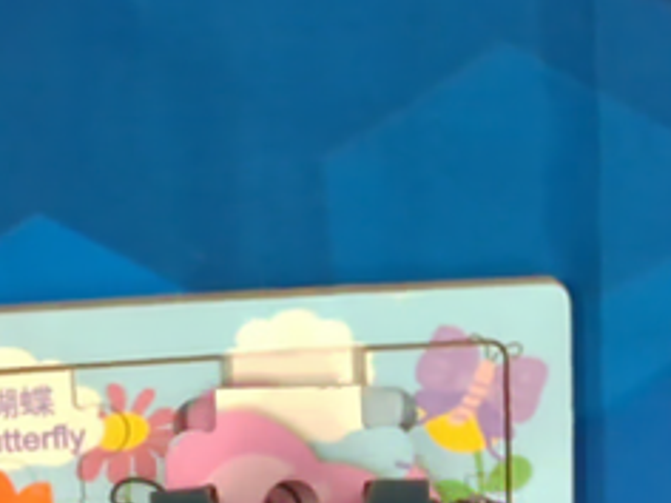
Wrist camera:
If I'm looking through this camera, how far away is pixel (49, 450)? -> 0.280 m
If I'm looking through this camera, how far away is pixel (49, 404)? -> 0.277 m
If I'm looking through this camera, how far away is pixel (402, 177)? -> 0.271 m
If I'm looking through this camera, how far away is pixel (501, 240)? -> 0.277 m
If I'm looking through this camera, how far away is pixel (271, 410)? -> 0.280 m
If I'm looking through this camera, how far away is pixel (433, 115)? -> 0.268 m
